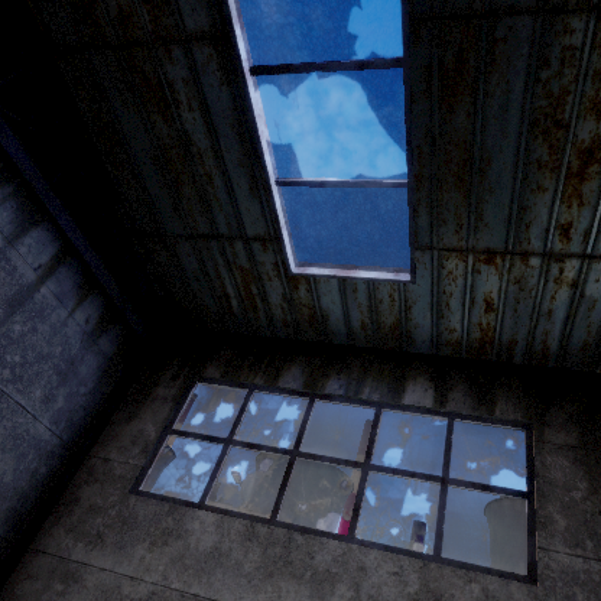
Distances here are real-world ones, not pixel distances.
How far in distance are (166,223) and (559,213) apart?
569 centimetres

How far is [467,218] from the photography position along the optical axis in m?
5.73

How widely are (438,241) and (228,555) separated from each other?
494 centimetres

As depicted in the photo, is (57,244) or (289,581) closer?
(289,581)

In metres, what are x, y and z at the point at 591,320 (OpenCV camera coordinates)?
(4.09, 0.27, 6.06)

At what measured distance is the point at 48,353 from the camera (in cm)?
710

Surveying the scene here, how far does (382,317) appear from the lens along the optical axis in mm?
7352

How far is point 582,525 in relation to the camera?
17.5 feet

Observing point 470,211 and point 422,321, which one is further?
point 422,321

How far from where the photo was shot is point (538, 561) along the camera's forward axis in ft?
17.0

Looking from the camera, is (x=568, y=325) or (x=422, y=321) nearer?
(x=568, y=325)

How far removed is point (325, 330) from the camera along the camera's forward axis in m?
7.99

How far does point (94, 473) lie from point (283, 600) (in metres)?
3.58

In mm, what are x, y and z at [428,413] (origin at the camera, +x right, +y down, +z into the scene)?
(1982, 1723, 6875)

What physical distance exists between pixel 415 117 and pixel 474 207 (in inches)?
52.9

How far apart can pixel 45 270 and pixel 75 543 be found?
3805mm

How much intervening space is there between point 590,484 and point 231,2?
7.18m

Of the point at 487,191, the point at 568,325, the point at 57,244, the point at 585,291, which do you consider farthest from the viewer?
the point at 57,244

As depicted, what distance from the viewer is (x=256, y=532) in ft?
20.5

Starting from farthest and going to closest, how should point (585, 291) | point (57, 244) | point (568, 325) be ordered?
point (57, 244) → point (568, 325) → point (585, 291)

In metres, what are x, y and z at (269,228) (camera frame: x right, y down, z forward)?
(-0.41, -1.07, 6.94)

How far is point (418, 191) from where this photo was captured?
18.8 ft

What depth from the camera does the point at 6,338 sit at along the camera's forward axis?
6505mm
